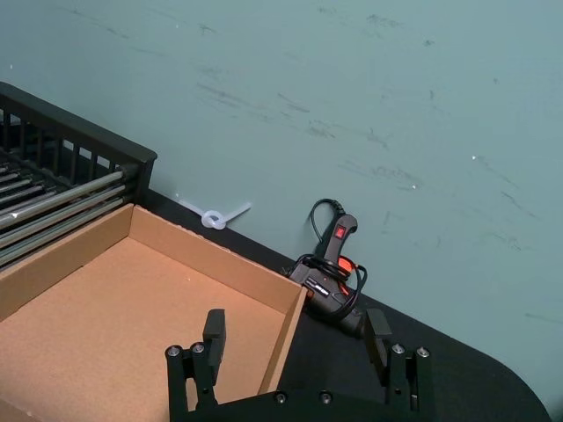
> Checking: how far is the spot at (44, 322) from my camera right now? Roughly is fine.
25 centimeters
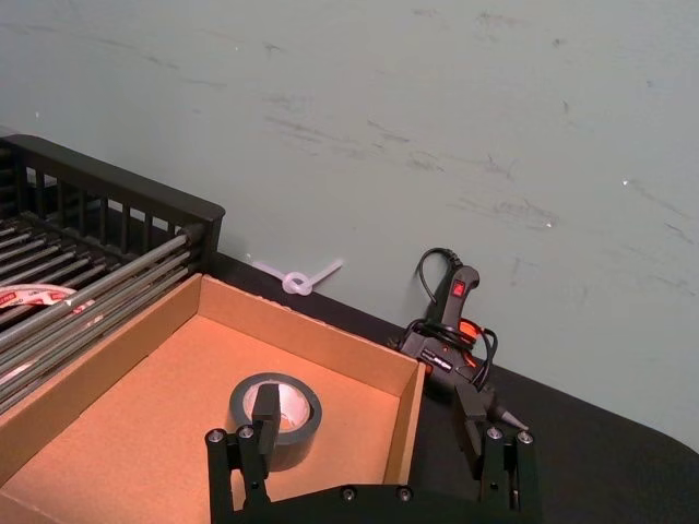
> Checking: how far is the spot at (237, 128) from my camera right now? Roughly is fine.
41 centimeters
